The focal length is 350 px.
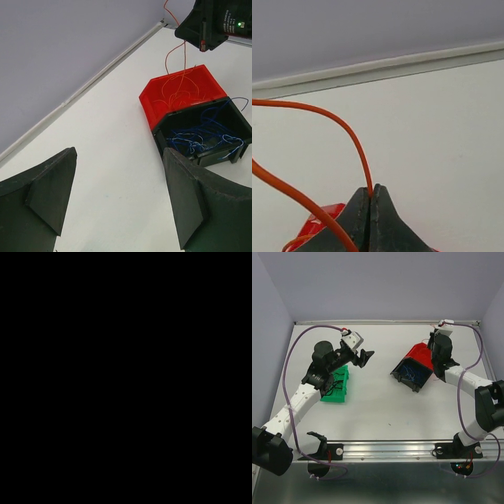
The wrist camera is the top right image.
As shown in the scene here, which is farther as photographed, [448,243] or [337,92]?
[337,92]

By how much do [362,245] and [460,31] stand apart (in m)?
0.45

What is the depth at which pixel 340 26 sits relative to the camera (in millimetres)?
450

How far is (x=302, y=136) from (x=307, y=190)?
0.242 ft

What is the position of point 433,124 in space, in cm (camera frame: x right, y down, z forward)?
(6.6, -0.2, 41.9)

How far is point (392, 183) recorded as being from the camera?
375 mm

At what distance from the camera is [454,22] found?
18.62 inches

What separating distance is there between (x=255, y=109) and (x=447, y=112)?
9.62 inches

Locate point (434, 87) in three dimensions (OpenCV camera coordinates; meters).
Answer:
(0.072, -0.049, 0.455)

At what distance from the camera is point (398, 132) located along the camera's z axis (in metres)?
0.42

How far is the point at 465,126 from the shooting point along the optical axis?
413 mm

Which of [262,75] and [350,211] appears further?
[262,75]

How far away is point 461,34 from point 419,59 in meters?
0.07

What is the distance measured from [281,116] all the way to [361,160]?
0.12 meters

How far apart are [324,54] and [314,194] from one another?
0.20m

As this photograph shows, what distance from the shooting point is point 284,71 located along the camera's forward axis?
494mm

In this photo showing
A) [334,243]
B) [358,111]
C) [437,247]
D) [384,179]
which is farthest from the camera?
[358,111]

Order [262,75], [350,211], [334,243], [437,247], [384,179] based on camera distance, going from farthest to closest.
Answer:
[262,75]
[384,179]
[437,247]
[350,211]
[334,243]

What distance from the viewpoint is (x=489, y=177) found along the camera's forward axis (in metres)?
0.37

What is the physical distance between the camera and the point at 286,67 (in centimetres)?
48.9

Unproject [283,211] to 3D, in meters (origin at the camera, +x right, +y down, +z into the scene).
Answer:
(-0.099, 0.090, 0.366)

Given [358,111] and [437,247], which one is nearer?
[437,247]

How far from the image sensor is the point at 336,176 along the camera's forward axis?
386 millimetres
